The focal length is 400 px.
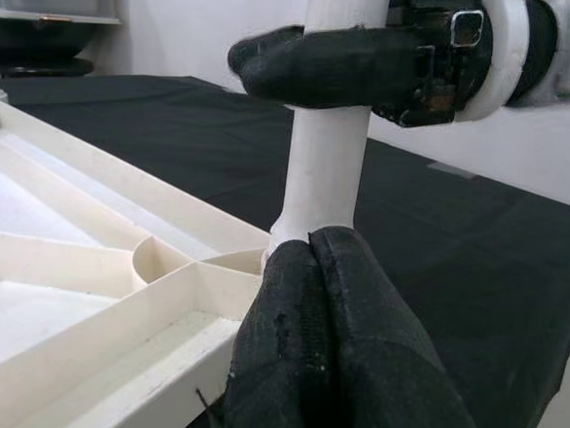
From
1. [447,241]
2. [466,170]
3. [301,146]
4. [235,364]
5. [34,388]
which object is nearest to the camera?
[235,364]

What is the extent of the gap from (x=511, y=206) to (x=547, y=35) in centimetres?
32.7

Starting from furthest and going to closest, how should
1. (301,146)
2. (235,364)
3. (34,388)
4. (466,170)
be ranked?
(466,170) → (301,146) → (34,388) → (235,364)

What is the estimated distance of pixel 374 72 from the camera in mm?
150

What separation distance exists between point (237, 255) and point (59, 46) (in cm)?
94.4

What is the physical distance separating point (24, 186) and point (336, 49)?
25.7cm

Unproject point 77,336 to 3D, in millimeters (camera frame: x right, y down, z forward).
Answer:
(-79, 47, 150)

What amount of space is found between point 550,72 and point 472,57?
55mm

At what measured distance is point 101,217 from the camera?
0.25 meters

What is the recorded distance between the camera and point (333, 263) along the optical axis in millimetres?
75

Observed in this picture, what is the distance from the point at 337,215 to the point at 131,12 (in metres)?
0.94

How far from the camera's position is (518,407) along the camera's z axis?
7.94 inches

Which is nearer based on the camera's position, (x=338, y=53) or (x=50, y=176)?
(x=338, y=53)

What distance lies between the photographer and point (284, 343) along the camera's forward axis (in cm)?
6.0

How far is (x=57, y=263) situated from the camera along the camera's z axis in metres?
0.21

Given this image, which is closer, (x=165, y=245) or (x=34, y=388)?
(x=34, y=388)

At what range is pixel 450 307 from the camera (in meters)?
0.26

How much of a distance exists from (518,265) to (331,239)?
31.6 cm

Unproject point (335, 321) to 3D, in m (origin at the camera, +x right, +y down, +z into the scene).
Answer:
(0.008, 0.017, 0.064)

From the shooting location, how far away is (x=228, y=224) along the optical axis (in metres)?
0.23

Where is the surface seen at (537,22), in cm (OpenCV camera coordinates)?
(11.4, -8.6, 17.6)

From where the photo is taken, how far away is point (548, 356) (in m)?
0.24

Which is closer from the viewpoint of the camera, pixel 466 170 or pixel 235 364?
pixel 235 364
